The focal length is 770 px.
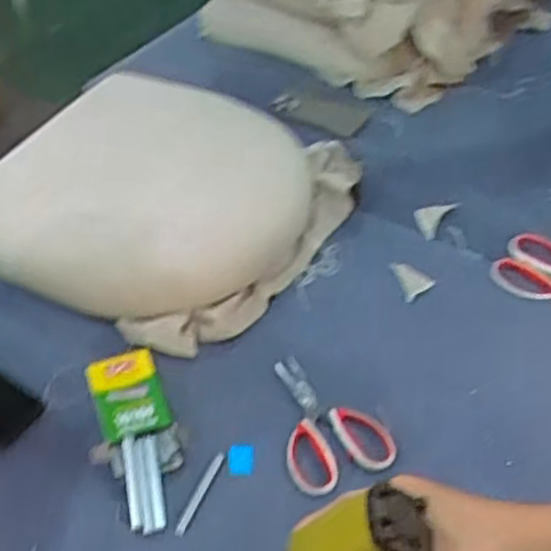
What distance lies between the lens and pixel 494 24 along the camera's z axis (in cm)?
136.0

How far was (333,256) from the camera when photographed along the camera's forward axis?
1065mm

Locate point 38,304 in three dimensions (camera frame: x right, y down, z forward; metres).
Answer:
(-0.303, 0.037, 0.977)

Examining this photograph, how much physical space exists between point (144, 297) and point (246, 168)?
23.9cm

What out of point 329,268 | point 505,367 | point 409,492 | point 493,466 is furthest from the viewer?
point 329,268

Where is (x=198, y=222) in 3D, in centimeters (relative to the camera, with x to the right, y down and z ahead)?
(-10.4, -7.1, 103.8)

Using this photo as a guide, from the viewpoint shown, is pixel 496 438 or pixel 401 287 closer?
pixel 496 438

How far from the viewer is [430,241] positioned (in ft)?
3.625

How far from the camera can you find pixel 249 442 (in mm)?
873

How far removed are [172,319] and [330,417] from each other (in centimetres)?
23.7

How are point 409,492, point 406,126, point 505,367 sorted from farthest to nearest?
point 406,126 → point 505,367 → point 409,492

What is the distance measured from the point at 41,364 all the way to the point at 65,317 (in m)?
0.068

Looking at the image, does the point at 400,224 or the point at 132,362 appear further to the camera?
the point at 400,224

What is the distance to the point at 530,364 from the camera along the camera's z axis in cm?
96.1

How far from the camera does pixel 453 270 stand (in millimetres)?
1064

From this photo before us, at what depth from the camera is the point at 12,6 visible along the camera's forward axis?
240.2 cm

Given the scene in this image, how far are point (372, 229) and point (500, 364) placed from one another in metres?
0.266

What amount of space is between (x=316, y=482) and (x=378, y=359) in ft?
0.659

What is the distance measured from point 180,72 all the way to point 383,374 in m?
0.772

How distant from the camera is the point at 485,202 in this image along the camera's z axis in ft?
3.735

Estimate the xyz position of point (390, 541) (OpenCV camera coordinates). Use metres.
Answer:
(0.066, 0.153, 0.436)

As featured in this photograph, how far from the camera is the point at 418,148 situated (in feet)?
3.890

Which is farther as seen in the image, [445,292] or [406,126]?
[406,126]
